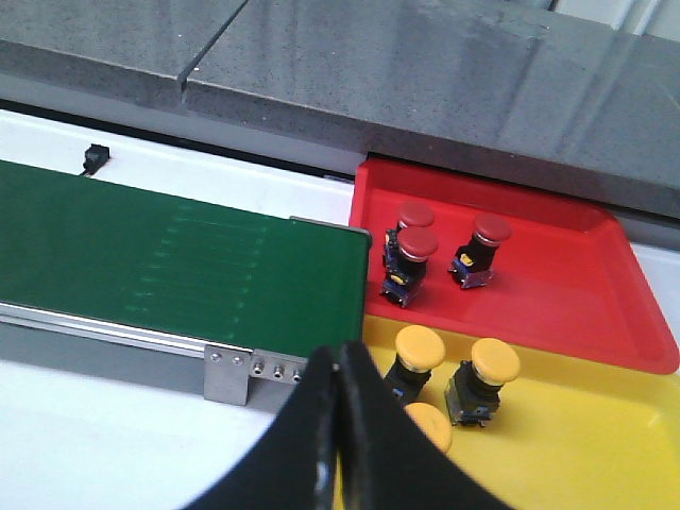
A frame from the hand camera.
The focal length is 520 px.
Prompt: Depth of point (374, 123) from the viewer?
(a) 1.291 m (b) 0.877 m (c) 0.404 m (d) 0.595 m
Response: d

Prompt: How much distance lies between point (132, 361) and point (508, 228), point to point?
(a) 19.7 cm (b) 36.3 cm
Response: b

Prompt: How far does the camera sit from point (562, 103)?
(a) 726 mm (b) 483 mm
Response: a

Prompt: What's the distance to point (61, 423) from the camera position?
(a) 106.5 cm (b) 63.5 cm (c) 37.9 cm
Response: c

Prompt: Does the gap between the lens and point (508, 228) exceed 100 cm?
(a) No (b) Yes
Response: a

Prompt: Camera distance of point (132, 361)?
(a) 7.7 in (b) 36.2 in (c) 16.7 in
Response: c

